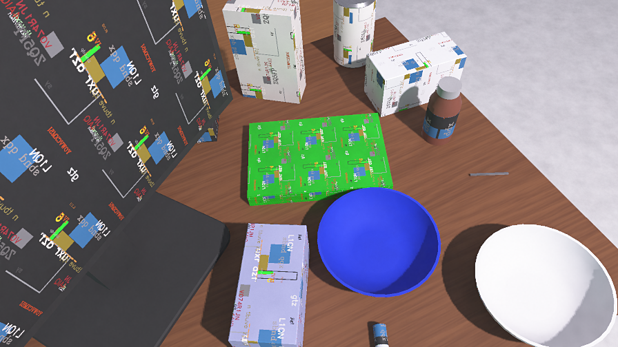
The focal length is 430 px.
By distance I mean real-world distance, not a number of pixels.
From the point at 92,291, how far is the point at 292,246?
253mm

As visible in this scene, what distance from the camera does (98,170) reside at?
1.375 feet

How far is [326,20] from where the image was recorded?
39.12 inches

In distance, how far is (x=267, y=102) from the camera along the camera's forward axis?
2.305 ft

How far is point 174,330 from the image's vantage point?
19.53 inches

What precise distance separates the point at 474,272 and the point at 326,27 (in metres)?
0.690

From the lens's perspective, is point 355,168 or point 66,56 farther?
point 355,168

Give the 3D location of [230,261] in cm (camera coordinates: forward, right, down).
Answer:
(54.3, -9.9, 11.0)

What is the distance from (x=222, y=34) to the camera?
90.4cm

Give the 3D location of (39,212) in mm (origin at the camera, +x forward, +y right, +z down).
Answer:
(375, -233, 34)

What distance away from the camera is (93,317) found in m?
0.500

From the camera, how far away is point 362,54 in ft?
2.342

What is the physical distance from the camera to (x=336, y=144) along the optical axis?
61.5cm

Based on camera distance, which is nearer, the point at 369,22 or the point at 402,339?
the point at 402,339

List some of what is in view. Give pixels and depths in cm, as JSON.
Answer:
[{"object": "book", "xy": [315, 158], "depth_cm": 60.2}, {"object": "box", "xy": [410, 72], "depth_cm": 61.6}, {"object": "bowl", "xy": [379, 242], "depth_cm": 54.2}, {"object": "bottle", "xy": [442, 111], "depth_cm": 57.7}]

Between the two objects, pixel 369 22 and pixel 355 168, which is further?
pixel 369 22

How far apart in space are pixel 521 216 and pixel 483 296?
0.141 meters

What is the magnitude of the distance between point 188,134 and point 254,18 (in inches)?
7.25
